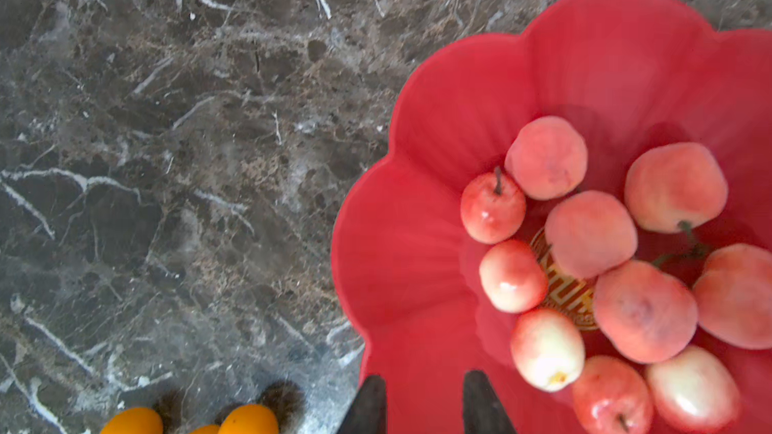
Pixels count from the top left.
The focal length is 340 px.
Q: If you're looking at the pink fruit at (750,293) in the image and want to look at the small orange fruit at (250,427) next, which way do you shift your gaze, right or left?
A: left
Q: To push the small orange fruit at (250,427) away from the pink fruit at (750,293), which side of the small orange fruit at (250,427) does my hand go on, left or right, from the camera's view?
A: right
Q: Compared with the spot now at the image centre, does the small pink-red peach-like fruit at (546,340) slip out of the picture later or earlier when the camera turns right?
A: later
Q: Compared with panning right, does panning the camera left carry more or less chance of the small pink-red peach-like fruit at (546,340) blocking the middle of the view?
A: less
